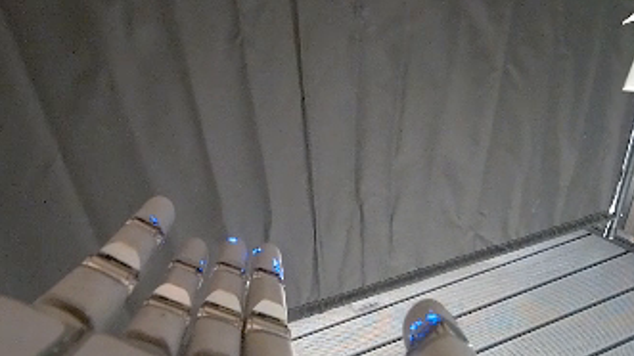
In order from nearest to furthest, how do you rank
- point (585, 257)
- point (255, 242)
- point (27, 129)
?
point (27, 129) < point (255, 242) < point (585, 257)

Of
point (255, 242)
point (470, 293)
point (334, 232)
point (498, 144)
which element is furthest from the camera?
point (470, 293)

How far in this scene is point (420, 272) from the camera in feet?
3.062

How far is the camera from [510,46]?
33.57 inches

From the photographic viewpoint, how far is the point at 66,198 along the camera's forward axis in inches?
23.67

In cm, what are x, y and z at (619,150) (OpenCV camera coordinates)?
(68.3, -4.6, 106.8)

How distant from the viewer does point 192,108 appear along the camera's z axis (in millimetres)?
645

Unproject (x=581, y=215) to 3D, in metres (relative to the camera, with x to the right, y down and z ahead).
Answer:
(0.628, 0.093, 1.090)

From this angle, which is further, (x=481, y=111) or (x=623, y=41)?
(x=623, y=41)

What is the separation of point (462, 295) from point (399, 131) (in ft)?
4.828

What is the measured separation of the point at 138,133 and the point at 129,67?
0.081m

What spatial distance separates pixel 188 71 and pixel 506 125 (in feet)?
2.025

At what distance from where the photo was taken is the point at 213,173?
684mm

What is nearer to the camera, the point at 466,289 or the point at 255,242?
the point at 255,242

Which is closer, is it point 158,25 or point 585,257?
point 158,25

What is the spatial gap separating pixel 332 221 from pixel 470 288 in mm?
1524

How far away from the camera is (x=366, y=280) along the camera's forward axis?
88.1 cm

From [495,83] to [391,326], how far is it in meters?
1.198

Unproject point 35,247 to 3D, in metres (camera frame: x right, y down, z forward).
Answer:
(-0.421, 0.096, 0.599)

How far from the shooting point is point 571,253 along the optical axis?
227.5cm

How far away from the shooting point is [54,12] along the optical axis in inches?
21.53

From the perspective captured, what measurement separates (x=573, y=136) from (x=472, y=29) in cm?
36.8

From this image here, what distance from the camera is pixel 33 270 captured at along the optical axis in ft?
1.989
